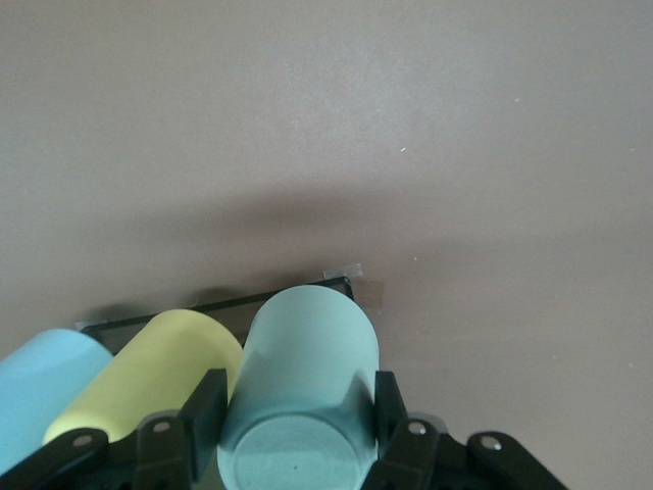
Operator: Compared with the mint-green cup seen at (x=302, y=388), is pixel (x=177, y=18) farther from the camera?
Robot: Yes.
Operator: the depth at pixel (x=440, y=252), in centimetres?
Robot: Estimated at 31.0 cm.
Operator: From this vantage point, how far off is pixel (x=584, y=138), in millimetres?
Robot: Around 291 mm.
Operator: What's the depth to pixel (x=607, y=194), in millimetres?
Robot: 301 mm or so.
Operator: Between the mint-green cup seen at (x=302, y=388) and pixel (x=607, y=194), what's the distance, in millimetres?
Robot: Just about 292 mm.
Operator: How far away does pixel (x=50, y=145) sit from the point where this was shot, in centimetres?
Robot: It's roughly 28.6 cm from the lens.
